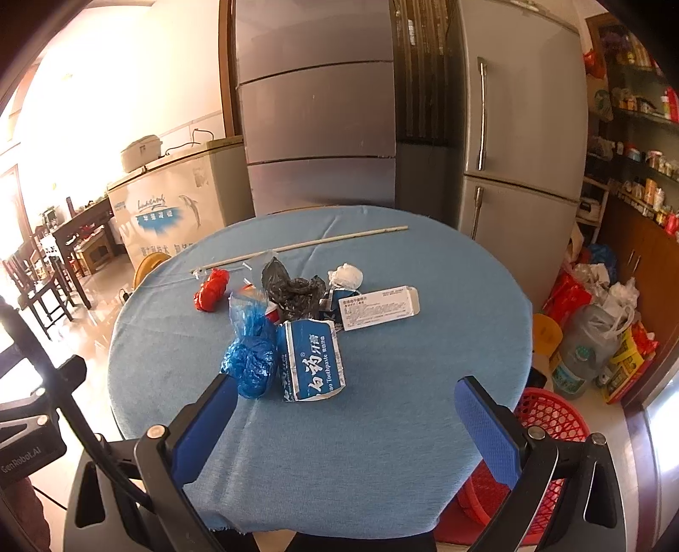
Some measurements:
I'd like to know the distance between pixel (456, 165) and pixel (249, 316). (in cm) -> around 100cm
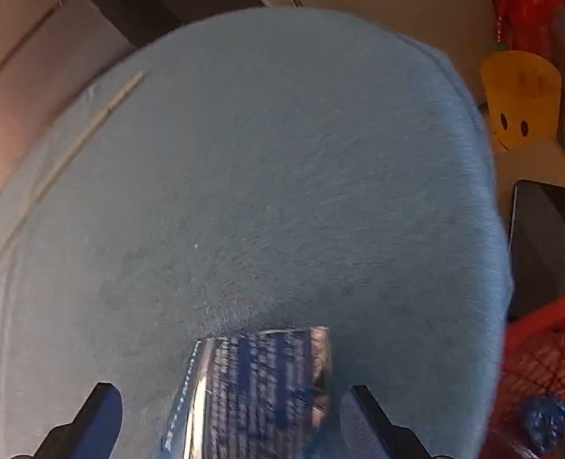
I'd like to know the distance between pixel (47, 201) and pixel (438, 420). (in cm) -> around 46cm
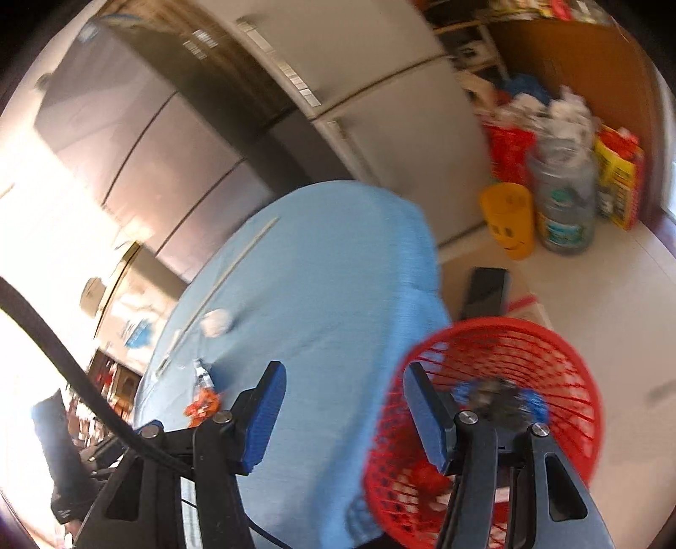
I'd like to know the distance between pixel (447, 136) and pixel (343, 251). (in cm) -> around 69cm
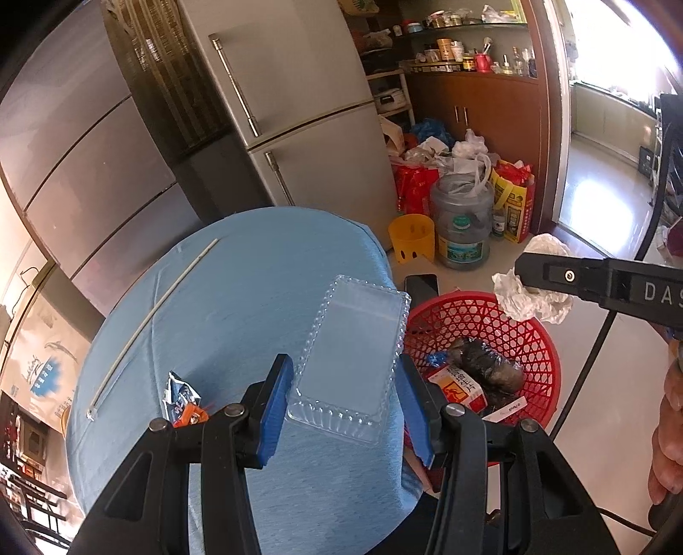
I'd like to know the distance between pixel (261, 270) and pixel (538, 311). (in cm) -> around 42cm
